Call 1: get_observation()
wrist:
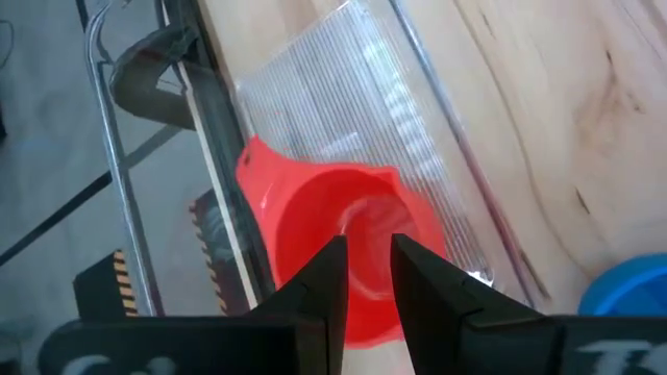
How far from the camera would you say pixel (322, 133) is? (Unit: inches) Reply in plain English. The camera depth at pixel (322, 133) is 8.9 inches.
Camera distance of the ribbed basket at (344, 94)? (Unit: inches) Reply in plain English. The ribbed basket at (344, 94) has a depth from the camera of 8.7 inches.
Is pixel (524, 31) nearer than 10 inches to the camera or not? yes
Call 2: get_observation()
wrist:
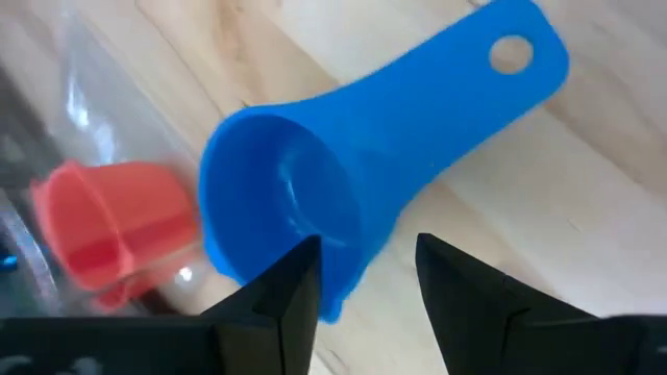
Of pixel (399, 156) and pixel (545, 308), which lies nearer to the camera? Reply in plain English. Measured from the camera, the closer of pixel (399, 156) and pixel (545, 308) is pixel (545, 308).
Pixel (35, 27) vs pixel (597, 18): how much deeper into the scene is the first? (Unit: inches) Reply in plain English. Relative to pixel (597, 18), pixel (35, 27) is further back by 6.7 inches.
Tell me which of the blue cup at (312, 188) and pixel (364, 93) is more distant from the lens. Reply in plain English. Of the blue cup at (312, 188) and pixel (364, 93), the more distant from the viewpoint is the blue cup at (312, 188).
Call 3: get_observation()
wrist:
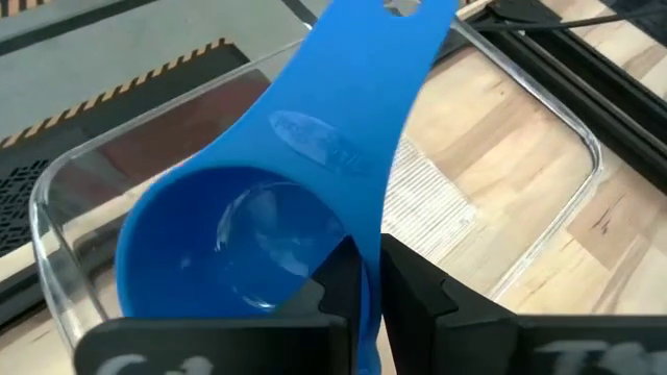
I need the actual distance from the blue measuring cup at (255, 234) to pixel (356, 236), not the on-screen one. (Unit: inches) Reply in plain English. Going straight from the blue measuring cup at (255, 234) to pixel (356, 236) covers 2.3 inches.
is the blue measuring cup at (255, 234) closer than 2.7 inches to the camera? no
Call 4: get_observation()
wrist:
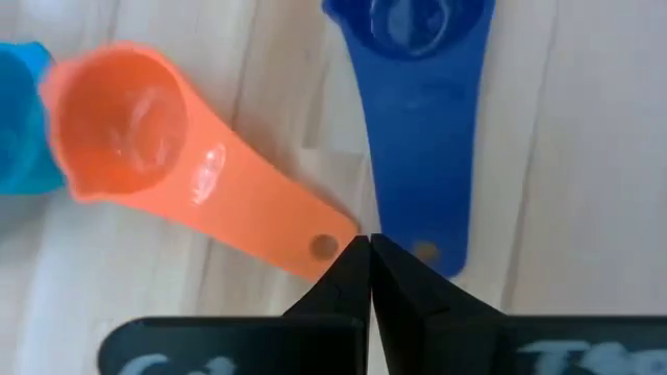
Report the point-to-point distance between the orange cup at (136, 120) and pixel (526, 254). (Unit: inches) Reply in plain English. The distance of the orange cup at (136, 120) from pixel (526, 254) is about 6.3 inches.
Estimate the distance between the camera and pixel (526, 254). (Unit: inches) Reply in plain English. Pixel (526, 254) sits 4.6 inches from the camera.
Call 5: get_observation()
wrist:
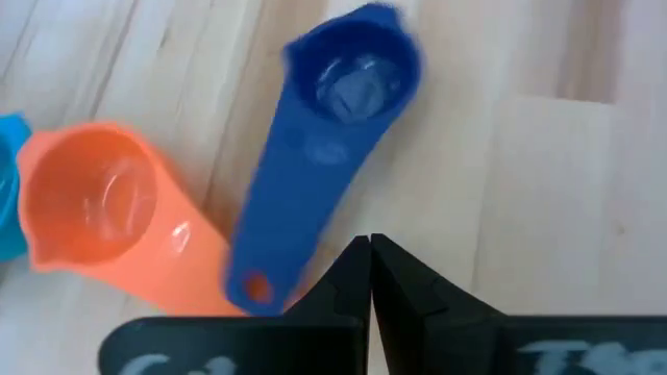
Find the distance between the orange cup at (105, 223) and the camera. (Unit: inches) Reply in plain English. As far as I can tell, the orange cup at (105, 223) is 5.8 inches from the camera.
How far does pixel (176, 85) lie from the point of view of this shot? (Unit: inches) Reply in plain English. Pixel (176, 85) has a depth from the camera of 6.7 inches.
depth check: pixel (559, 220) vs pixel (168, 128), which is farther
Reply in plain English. For pixel (559, 220) versus pixel (168, 128), the deeper object is pixel (168, 128).
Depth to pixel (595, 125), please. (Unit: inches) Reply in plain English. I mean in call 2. The estimated depth of pixel (595, 125) from the camera is 4.3 inches.
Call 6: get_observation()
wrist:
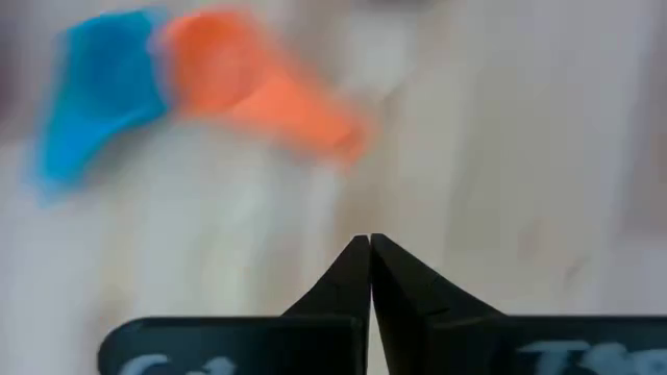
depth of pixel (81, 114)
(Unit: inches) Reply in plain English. The distance between the lens and pixel (81, 114) is 8.0 inches.
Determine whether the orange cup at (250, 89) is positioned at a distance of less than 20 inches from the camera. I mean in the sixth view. yes
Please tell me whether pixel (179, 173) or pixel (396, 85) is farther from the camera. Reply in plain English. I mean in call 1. Of the two, pixel (179, 173) and pixel (396, 85), the farther is pixel (179, 173).
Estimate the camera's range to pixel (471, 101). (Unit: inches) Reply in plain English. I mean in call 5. Measured from the camera, pixel (471, 101) is 5.6 inches away.
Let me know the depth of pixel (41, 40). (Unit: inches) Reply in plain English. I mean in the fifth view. Pixel (41, 40) is at a depth of 7.6 inches.
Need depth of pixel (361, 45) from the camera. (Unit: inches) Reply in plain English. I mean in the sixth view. The camera depth at pixel (361, 45) is 8.3 inches.
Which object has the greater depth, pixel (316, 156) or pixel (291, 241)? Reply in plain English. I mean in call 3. Of pixel (316, 156) and pixel (291, 241), the one farther from the camera is pixel (291, 241).
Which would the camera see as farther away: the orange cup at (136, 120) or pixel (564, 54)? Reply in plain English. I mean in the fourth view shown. Of the orange cup at (136, 120) and pixel (564, 54), the more remote from the camera is the orange cup at (136, 120).
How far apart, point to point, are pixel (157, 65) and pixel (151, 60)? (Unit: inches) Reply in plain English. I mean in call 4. A string stretched from pixel (157, 65) to pixel (151, 60) would measure 0.1 inches.
